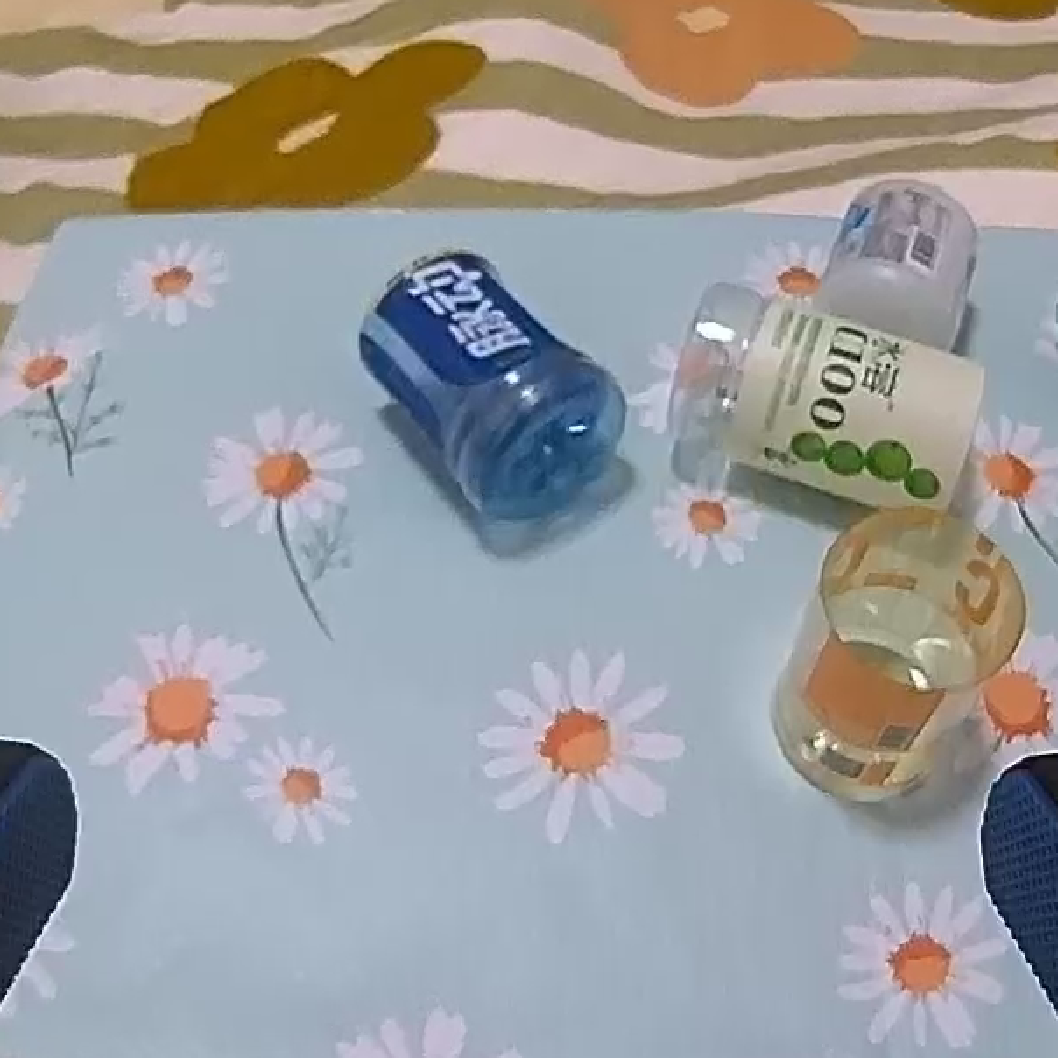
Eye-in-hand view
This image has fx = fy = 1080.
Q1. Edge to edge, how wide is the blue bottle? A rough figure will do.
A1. approx. 56 millimeters

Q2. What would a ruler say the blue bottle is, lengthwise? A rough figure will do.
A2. approx. 105 millimeters

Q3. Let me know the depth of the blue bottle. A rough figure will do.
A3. approx. 357 millimeters

